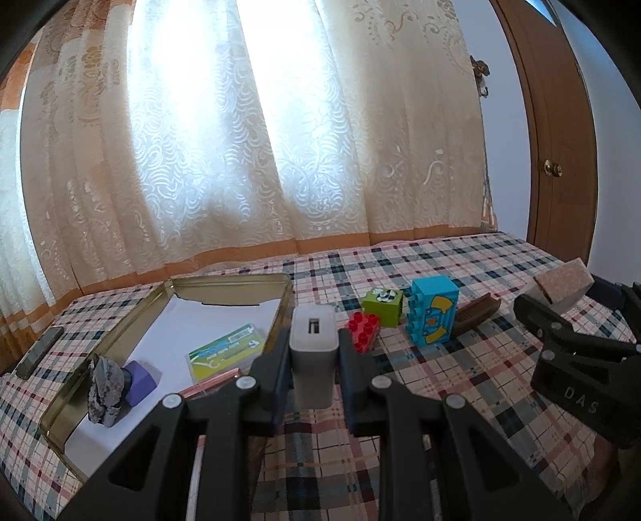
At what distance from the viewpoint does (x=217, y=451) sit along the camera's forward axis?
0.150 feet

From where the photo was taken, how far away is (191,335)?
0.268m

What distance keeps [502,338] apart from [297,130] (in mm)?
431

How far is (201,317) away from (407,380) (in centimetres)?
26.0

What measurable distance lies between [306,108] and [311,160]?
9.7 cm

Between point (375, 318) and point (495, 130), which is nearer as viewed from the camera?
point (375, 318)

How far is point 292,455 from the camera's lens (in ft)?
0.448

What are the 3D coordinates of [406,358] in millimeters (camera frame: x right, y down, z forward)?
(90, 81, 214)

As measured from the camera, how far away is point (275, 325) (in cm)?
20.9

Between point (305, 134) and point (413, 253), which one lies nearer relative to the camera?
point (305, 134)

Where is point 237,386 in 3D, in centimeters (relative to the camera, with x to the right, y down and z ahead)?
(-2.5, 3.7, 7.3)

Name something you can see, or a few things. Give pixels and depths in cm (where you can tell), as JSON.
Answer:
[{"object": "purple block", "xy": [138, 382], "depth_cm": 17.3}, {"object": "green block", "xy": [382, 306], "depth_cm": 25.4}, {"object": "phone", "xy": [38, 353]}, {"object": "blue block", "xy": [433, 316], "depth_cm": 20.7}, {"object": "open gold tin", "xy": [280, 316], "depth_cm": 22.4}, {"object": "red brick", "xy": [363, 331], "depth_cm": 23.3}]

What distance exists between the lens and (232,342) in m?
0.213

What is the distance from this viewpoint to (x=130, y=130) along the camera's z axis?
299mm

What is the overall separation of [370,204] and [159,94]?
0.476 m

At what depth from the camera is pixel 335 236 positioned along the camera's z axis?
0.477m

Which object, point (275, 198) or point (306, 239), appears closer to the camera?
point (275, 198)

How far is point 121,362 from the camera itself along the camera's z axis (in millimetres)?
210
